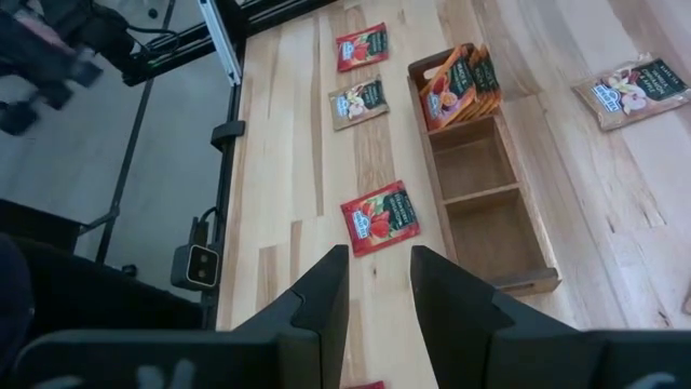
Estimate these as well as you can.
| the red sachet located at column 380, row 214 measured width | 7.1 centimeters |
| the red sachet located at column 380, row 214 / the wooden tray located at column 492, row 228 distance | 11.4 centimeters |
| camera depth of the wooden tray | 32.8 centimeters |
